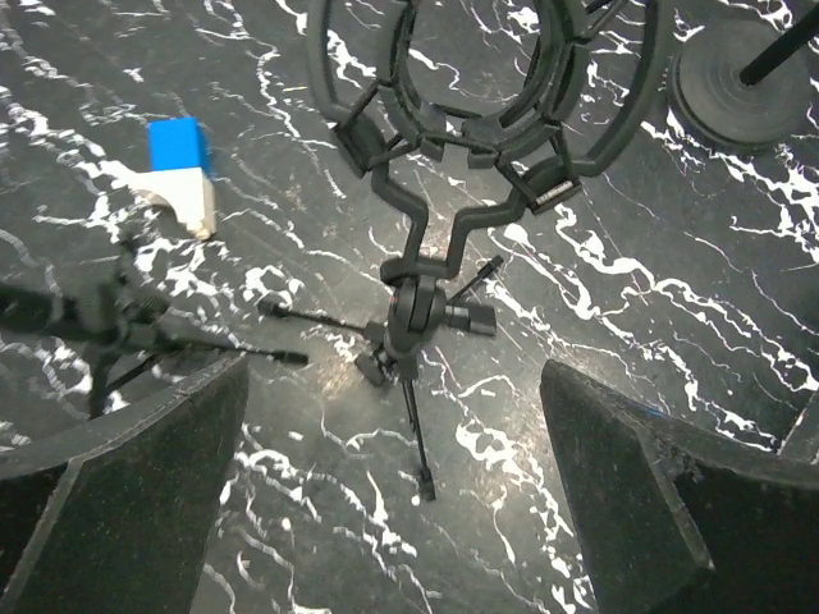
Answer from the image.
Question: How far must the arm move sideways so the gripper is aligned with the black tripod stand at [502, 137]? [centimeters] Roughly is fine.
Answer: right 3 cm

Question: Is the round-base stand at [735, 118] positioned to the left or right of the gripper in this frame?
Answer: right

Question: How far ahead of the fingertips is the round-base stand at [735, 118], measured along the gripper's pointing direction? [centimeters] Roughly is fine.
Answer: about 29 cm

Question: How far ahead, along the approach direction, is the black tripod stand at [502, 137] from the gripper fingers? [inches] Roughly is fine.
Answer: about 2 in

